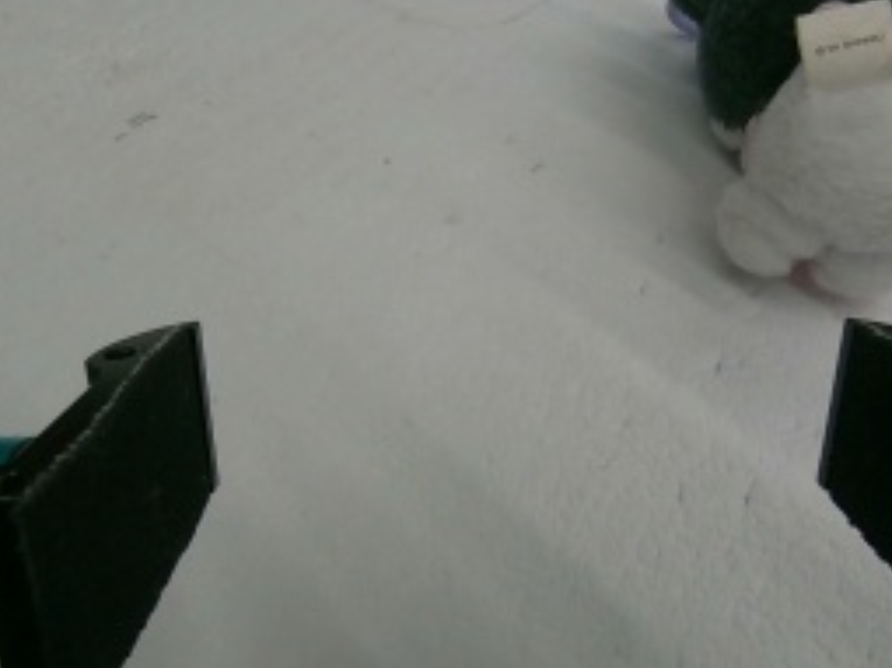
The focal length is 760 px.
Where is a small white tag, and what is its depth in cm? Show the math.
Location: (848, 33)
Endpoints: (843, 8), (856, 84)
Size in pixels = √((856 − 843)² + (84 − 8)²) = 77 px
Physical size ≈ 1.6 cm
Depth = focal length × physical size / size in pixels = 760 × 1.6 / 77 = 15.8 cm
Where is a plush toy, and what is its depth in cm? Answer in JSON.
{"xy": [851, 201], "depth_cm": 15.6}
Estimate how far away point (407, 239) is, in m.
0.205
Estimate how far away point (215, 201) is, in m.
0.216
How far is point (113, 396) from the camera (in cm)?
7.9
